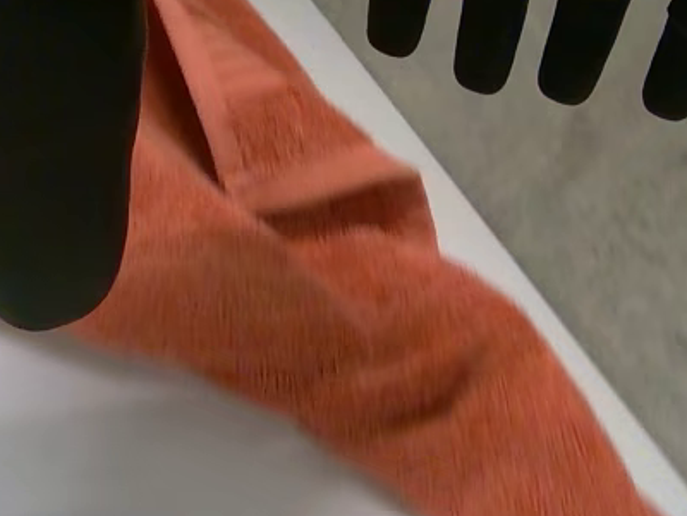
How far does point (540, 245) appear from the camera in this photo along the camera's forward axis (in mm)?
548

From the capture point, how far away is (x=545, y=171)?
0.550m

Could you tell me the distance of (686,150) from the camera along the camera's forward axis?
48.3 cm

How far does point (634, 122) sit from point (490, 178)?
0.126 metres

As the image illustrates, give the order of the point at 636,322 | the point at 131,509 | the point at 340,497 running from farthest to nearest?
the point at 636,322 > the point at 340,497 > the point at 131,509

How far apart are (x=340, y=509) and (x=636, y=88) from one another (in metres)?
0.430

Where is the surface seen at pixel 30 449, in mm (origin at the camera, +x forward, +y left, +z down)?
(161, 72, 44)

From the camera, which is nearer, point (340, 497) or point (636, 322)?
point (340, 497)

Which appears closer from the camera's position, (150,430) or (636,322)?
(150,430)

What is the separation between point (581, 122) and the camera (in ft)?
1.751

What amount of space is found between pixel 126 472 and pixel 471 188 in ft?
1.521

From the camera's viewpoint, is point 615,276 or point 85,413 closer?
point 85,413

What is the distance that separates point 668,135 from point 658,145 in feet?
0.034

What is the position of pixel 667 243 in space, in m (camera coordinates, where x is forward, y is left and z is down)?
(0.488, -0.241, -0.011)

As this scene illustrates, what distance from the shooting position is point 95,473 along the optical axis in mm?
167

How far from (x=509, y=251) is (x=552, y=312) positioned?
0.209ft

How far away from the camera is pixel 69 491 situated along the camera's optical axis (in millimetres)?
160

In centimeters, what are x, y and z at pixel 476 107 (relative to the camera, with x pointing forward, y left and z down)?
(59.3, -11.8, -13.3)

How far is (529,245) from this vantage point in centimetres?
55.3

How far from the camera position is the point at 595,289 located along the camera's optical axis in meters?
0.519

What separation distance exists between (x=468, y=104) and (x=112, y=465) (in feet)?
1.626

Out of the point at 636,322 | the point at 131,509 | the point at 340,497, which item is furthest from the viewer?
the point at 636,322

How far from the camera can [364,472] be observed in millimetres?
230
